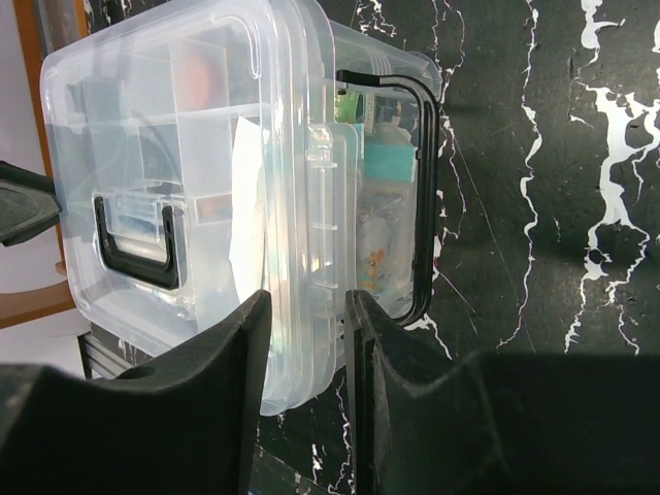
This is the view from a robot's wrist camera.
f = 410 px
1. Determine whether the point at (400, 18) is positioned at a distance of less than 300 mm from the camera.
Yes
2. What's the z-distance of the point at (578, 329) from the camera? Answer in millimetres.
208 mm
3. I'd like the distance from the camera to the point at (425, 168). Answer in millimetres.
167 mm
